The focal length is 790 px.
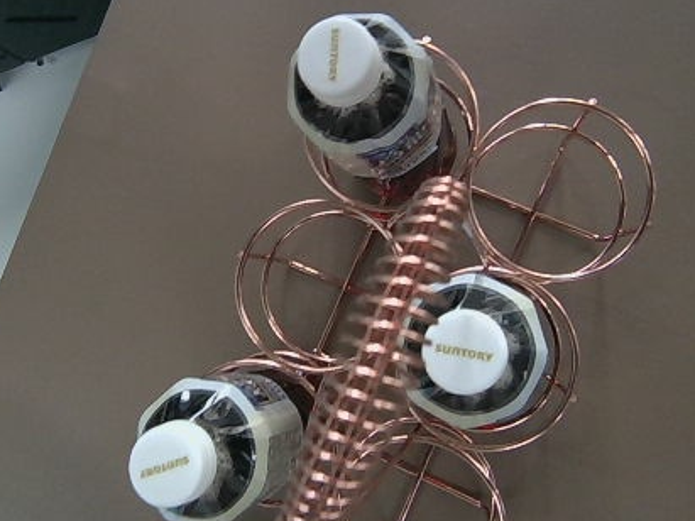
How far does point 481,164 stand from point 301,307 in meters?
0.145

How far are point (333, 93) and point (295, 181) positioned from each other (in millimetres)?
216

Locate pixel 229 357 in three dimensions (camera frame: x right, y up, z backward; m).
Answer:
(-0.077, -0.064, -0.512)

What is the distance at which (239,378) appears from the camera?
0.367 metres

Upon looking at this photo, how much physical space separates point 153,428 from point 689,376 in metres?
0.324

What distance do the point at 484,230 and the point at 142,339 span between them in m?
0.234

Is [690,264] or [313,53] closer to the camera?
[313,53]

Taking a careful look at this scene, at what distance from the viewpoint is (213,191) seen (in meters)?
0.517

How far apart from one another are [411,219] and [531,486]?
249 mm

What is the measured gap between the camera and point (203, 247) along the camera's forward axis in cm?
51.6

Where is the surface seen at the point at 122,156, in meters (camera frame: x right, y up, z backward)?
(-0.153, 0.071, -0.525)

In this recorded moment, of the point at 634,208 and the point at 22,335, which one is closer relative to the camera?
the point at 634,208

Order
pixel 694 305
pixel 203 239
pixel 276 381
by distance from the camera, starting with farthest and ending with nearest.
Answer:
pixel 203 239 > pixel 694 305 > pixel 276 381

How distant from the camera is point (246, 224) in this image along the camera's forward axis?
1.686 ft

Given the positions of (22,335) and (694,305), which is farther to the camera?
(22,335)

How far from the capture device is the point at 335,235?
507 mm

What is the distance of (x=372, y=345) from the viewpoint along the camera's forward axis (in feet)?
1.025

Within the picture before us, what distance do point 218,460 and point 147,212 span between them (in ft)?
0.806

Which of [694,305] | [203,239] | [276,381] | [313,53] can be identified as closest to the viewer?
[313,53]

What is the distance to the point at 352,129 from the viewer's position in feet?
1.060

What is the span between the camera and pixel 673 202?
1.586 feet

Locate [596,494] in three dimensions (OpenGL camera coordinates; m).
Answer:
(0.148, -0.140, -0.482)

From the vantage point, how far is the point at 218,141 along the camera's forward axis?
1.698ft
